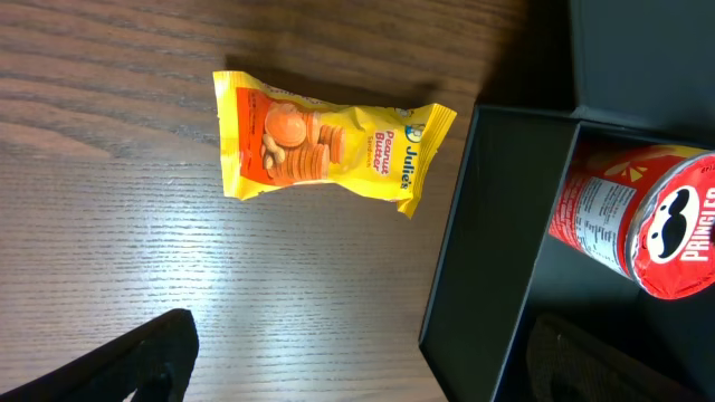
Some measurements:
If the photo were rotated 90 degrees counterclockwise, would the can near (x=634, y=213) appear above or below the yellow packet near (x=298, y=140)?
above

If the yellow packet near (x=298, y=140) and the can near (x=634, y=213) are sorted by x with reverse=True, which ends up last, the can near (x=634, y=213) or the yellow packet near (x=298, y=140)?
the yellow packet

